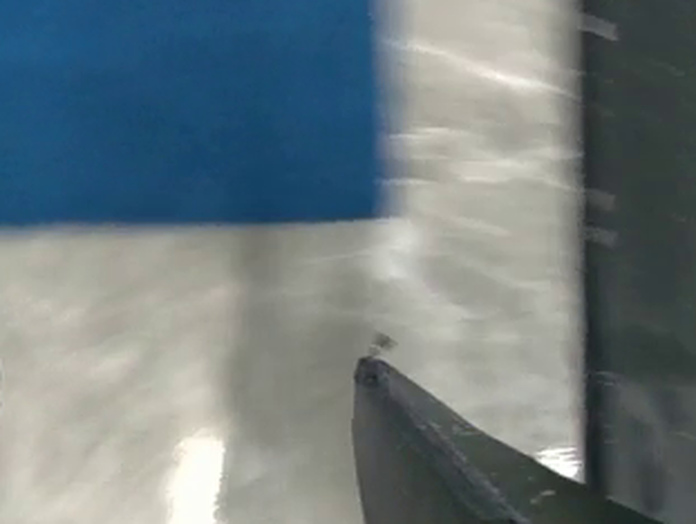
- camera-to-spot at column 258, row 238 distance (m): 0.273
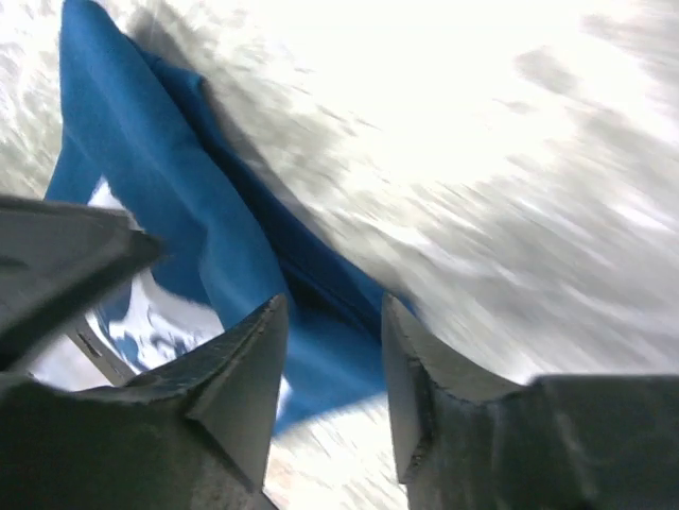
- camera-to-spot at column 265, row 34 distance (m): 0.160
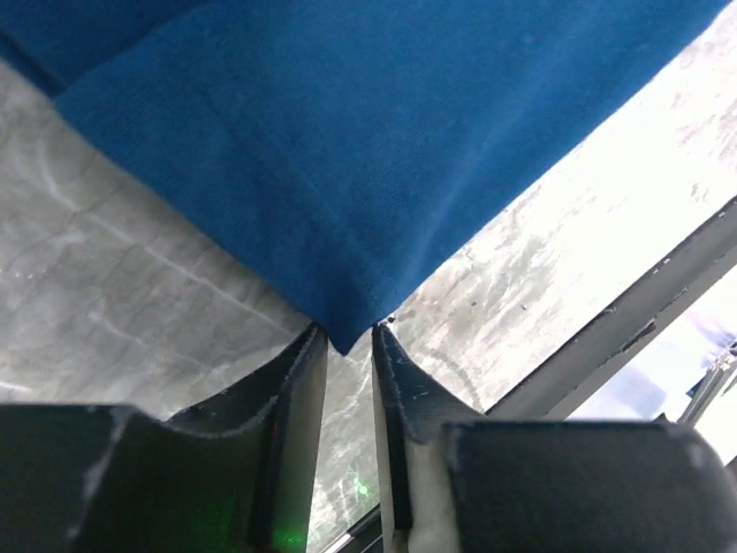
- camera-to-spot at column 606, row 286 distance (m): 0.275
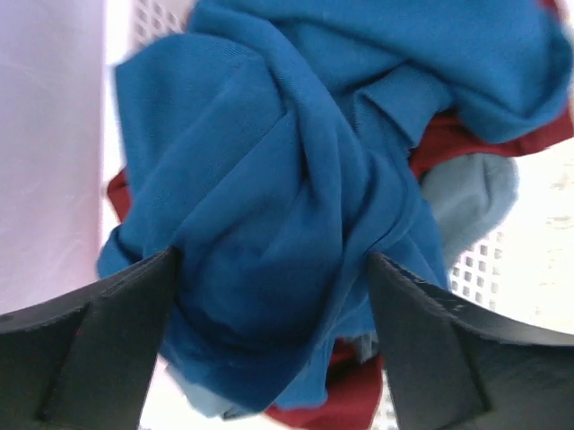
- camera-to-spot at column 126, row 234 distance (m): 0.156
